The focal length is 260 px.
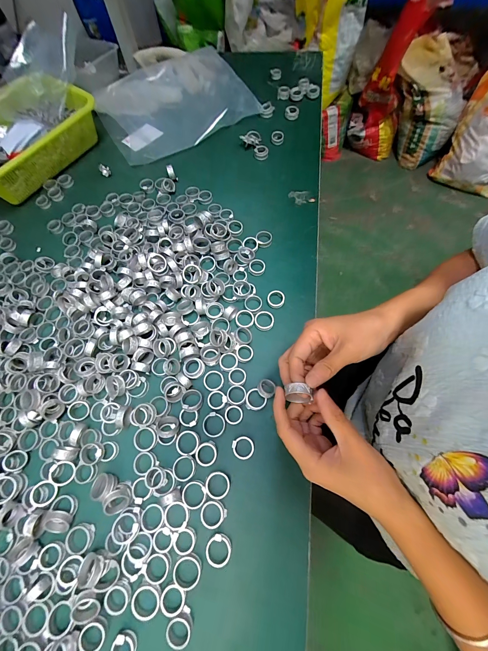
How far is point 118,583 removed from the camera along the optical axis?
0.272 meters

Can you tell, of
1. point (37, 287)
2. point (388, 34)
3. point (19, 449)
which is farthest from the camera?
point (388, 34)

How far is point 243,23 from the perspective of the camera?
123.4cm

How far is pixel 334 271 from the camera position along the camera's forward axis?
128.8 centimetres

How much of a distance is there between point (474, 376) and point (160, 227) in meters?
0.431

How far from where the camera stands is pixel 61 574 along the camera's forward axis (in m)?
0.270

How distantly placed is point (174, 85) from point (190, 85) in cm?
3.6

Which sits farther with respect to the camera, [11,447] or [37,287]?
[37,287]

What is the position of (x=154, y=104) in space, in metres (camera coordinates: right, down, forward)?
(-0.191, -0.474, 0.564)

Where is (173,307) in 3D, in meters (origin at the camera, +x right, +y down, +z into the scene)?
(-0.106, -0.027, 0.393)

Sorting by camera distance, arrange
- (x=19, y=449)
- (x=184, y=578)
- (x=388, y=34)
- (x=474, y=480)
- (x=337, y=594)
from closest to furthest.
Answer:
1. (x=474, y=480)
2. (x=184, y=578)
3. (x=19, y=449)
4. (x=337, y=594)
5. (x=388, y=34)

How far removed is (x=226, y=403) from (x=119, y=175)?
1.606 feet

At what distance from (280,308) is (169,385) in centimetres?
18.5

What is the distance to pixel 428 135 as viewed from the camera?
137.1 centimetres

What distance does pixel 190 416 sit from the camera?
0.329m

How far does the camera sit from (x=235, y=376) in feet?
1.130

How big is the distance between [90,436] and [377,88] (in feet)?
5.815

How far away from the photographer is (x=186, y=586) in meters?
0.265

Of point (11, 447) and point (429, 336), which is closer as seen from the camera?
point (429, 336)

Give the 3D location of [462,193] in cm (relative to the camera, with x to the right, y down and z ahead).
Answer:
(120.1, -72.5, 144.8)

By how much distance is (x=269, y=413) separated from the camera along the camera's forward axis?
33.0cm

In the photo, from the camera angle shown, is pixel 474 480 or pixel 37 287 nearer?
pixel 474 480

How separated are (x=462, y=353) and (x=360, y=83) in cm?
181.1
